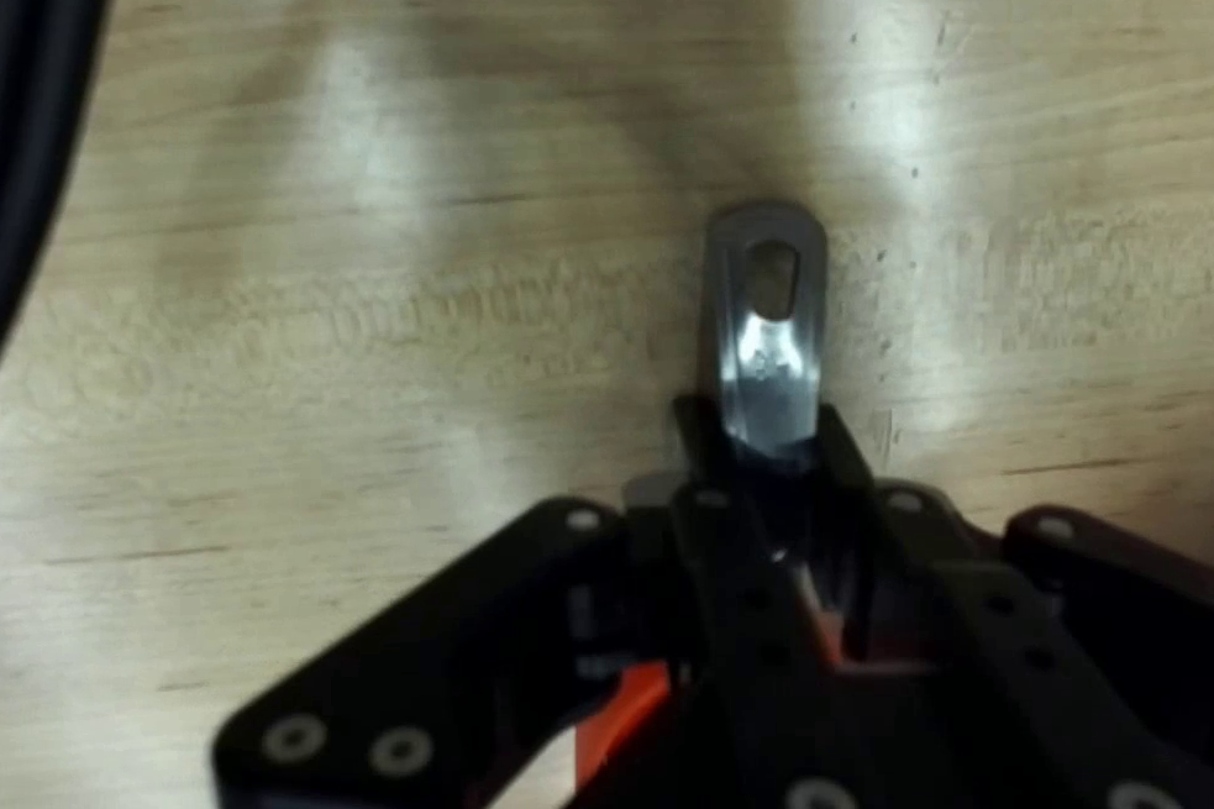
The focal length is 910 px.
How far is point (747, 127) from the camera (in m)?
0.15
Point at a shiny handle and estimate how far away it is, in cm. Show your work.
Location: (770, 372)
Endpoints: (760, 465), (768, 202)
Span in pixels = √((768 - 760)² + (465 - 202)²) = 263 px
Physical span ≈ 4.4 cm
Distance from the camera = focal length · physical span / span in pixels = 910 · 4.4 / 263 = 15.2 cm
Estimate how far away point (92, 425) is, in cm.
16.2
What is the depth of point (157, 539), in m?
0.17
